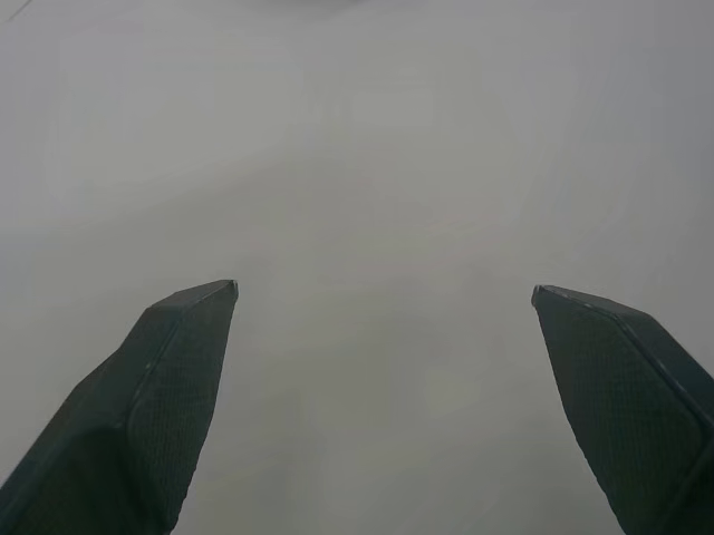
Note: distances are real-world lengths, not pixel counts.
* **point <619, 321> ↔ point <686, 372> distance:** 0.012 m.
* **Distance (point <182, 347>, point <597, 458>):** 0.071 m.
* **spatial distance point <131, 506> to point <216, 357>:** 0.031 m.
